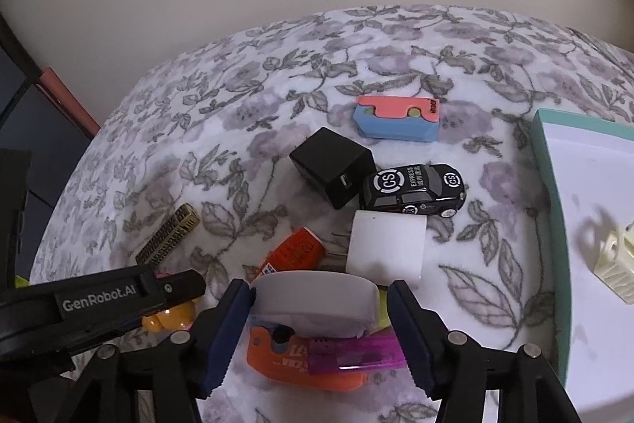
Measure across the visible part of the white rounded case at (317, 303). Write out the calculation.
Physical span ~ 5.4 cm
Opposite edges: (254, 302), (379, 305)
Apparent span = sqrt((379 - 254)**2 + (305 - 302)**2) = 125 px
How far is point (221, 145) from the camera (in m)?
0.28
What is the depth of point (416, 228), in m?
0.14
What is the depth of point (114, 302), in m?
0.08
